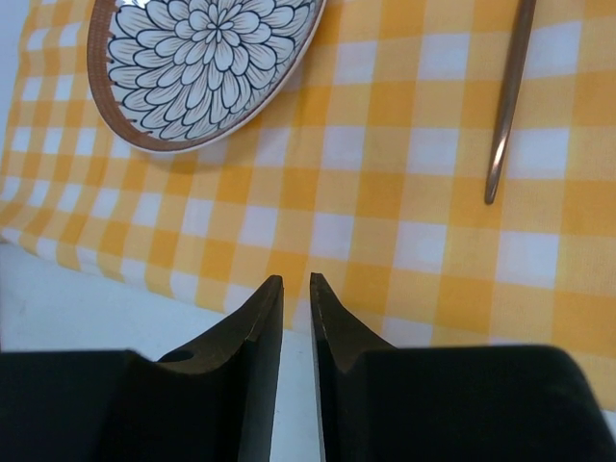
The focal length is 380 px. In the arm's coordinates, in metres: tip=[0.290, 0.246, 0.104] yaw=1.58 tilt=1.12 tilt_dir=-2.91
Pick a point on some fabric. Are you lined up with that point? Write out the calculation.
Fabric: pixel (353, 182)
Spot straight below the gripper: (355, 290)
Error right in the picture: about 0.003 m
Error up in the picture: about 0.062 m
Picture right, in the arm's axes = (cos(yaw), sin(yaw)) = (cos(1.58), sin(1.58)) = (-0.009, 1.000)
Picture up, in the arm's axes = (-sin(yaw), cos(yaw)) = (-1.000, -0.009)
Move = error right * picture right + error up * picture up = 0.003 * (-0.009, 1.000) + 0.062 * (-1.000, -0.009) = (-0.062, 0.002) m
Goal = tip + move = (0.290, 0.246) + (-0.062, 0.002) = (0.228, 0.248) m
Length of the move = sqrt((-0.062)^2 + 0.002^2) = 0.062 m
Lined up (within 0.02 m)? 0.062 >= 0.02, so no
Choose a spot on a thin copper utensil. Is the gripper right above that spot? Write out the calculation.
Thin copper utensil: pixel (516, 57)
Spot straight below the gripper: (355, 290)
Error right in the picture: about 0.092 m
Error up in the picture: about 0.114 m
Picture right, in the arm's axes = (cos(yaw), sin(yaw)) = (cos(1.58), sin(1.58)) = (-0.009, 1.000)
Picture up, in the arm's axes = (-sin(yaw), cos(yaw)) = (-1.000, -0.009)
Move = error right * picture right + error up * picture up = 0.092 * (-0.009, 1.000) + 0.114 * (-1.000, -0.009) = (-0.115, 0.091) m
Goal = tip + move = (0.290, 0.246) + (-0.115, 0.091) = (0.175, 0.337) m
Length of the move = sqrt((-0.115)^2 + 0.091^2) = 0.147 m
Lined up (within 0.02 m)? 0.147 >= 0.02, so no
